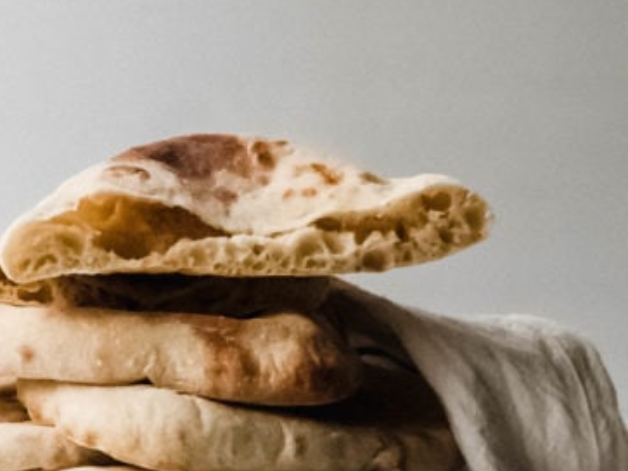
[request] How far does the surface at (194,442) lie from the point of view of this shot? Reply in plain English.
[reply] The image puts the surface at (194,442) at a depth of 0.769 metres.
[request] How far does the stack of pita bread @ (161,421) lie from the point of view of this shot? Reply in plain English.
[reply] The image puts the stack of pita bread @ (161,421) at a depth of 0.769 metres.
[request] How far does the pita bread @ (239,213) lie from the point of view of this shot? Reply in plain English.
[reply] The image puts the pita bread @ (239,213) at a depth of 0.809 metres.
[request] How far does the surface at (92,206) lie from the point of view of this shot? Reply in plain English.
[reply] The image puts the surface at (92,206) at a depth of 0.787 metres.
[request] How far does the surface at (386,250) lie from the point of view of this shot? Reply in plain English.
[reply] The image puts the surface at (386,250) at a depth of 0.786 metres.
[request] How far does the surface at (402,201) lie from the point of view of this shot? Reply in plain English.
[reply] The image puts the surface at (402,201) at a depth of 0.788 metres.
